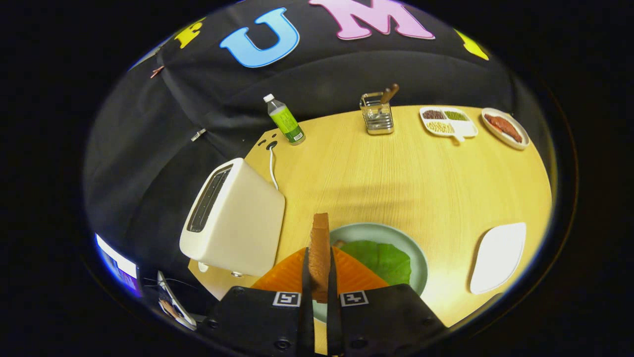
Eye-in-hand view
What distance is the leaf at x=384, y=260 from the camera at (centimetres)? The range from the camera to the leaf at x=384, y=260 is 18.1 cm.
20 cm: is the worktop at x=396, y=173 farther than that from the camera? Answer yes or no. Yes.
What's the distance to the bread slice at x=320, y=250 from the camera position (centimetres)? From the viewpoint of this photo, the bread slice at x=320, y=250 is 11.8 cm away.
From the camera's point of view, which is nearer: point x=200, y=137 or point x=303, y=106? Weighing point x=200, y=137 against point x=303, y=106 for camera distance, the nearer is point x=303, y=106.
